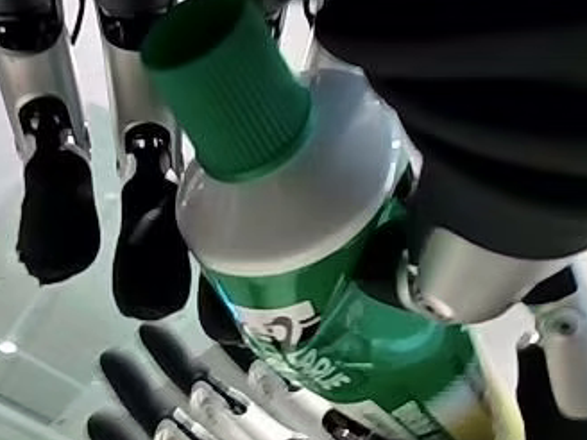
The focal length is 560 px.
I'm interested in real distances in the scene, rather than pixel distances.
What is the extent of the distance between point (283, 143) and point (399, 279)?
0.033m

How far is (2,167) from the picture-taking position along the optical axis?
2.170 feet

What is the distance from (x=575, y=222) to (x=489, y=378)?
101 millimetres

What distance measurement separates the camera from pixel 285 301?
0.353ft

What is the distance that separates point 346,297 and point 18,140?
0.270 feet

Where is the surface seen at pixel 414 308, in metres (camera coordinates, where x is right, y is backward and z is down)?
(0.022, -0.107, 0.017)

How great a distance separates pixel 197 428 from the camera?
194 mm

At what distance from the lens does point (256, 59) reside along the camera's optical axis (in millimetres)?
86

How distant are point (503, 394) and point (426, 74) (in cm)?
13.4

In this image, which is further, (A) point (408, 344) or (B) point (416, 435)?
(B) point (416, 435)

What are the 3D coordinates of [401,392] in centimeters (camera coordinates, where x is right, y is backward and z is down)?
(2.7, -14.6, 4.4)

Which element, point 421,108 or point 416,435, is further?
point 416,435

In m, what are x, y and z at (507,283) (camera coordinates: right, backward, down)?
(0.032, -0.091, 0.010)

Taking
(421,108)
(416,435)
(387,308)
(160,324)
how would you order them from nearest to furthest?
(421,108)
(387,308)
(416,435)
(160,324)

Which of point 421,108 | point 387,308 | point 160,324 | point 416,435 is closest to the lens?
point 421,108

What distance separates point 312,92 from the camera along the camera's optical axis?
0.100 meters

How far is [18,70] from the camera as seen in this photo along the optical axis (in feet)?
0.368

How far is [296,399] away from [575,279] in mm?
99

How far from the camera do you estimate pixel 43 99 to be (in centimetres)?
11.7

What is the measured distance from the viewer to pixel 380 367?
5.37 inches

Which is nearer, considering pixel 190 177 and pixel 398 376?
pixel 190 177

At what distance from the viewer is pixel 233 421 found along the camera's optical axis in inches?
7.76
